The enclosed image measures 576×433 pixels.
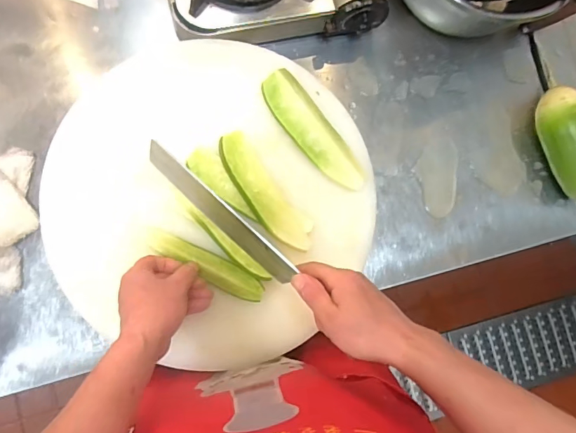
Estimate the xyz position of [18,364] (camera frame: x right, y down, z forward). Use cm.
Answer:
(-34.1, 18.7, 55.1)

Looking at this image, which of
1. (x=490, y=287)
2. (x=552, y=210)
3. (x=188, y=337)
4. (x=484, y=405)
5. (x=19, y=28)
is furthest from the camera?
(x=490, y=287)

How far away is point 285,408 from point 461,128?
50.8cm

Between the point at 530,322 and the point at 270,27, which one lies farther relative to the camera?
the point at 530,322

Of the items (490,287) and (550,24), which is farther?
(490,287)

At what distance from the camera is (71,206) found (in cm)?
54.4

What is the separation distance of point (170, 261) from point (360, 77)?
0.384m

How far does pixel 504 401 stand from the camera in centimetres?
34.8

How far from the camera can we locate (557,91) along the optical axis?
2.175 ft

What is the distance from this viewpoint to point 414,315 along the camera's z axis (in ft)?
4.805

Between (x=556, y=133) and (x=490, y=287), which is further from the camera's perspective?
(x=490, y=287)

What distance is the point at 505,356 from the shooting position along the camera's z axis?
4.804 feet

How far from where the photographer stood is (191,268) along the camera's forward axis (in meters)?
0.515

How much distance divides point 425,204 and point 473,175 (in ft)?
0.288

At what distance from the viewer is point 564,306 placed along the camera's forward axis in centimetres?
152.1

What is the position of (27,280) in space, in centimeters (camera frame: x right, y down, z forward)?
(-33.9, 8.2, 56.5)

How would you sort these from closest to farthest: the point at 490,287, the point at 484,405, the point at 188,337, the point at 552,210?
the point at 484,405 < the point at 188,337 < the point at 552,210 < the point at 490,287

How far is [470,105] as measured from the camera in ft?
2.223

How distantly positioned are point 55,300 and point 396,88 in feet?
1.871

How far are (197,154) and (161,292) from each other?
7.59 inches

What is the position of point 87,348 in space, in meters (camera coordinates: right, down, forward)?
(-0.260, 0.170, 0.565)

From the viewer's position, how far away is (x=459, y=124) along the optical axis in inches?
26.47

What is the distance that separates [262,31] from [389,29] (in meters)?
0.207
